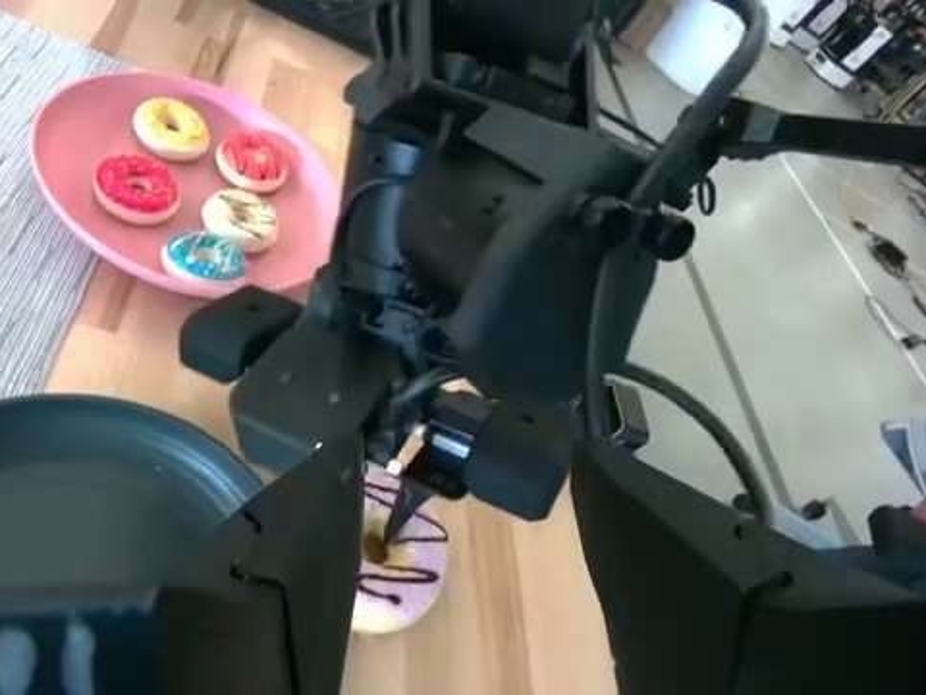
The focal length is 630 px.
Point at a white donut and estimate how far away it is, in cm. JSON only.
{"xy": [236, 213], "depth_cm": 40.7}
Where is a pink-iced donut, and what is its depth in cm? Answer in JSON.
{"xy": [134, 180], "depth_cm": 38.4}
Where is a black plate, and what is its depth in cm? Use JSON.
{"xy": [43, 491], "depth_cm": 27.6}
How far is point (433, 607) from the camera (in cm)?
34.1
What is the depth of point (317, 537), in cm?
7.0
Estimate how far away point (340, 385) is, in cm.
22.4
